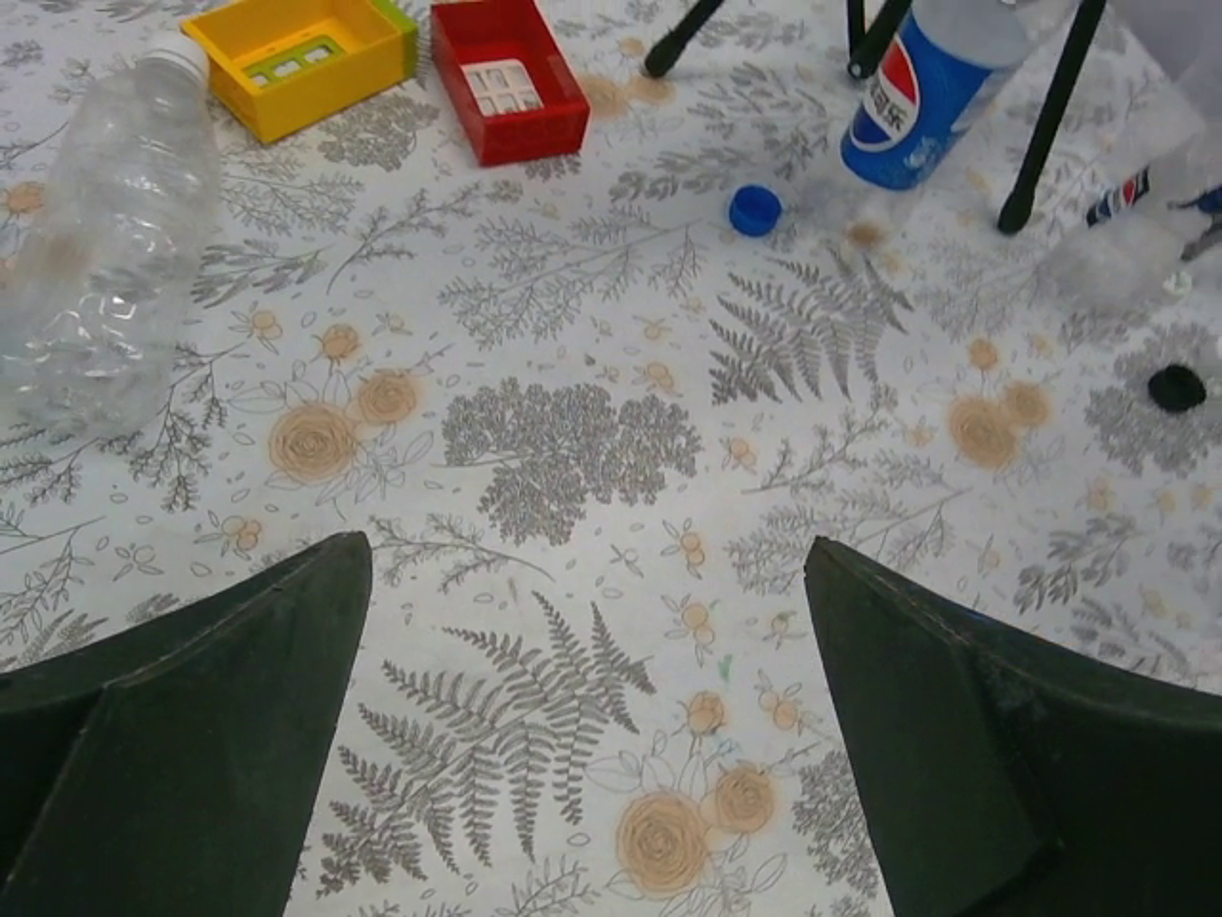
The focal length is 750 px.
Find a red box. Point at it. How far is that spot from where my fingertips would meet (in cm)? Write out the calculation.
Where the fingertips would meet: at (589, 556), depth ≈ 14.9 cm
Red box: at (478, 33), depth ≈ 46.1 cm
Ahead = object depth - fingertip depth = 46.1 - 14.9 = 31.2 cm
Right of the fingertips ≈ -7.2 cm
Down from the fingertips ≈ -28.6 cm
Total distance = sqrt(ahead^2 + right^2 + down^2) = sqrt(31.2^2 + (-7.2)^2 + (-28.6)^2) = 42.9 cm
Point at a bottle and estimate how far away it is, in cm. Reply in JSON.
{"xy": [96, 300], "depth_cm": 35.2}
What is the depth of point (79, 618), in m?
0.304
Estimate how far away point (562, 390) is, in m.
0.389
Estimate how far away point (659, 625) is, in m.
0.351
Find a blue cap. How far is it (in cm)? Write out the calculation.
Location: (757, 209)
Opposite edges: (730, 211), (781, 211)
Span in pixels = 781 - 730 = 51 px
True span ≈ 3.2 cm
Depth = focal length * true span / span in pixels = 750 * 3.2 / 51 = 47.1 cm
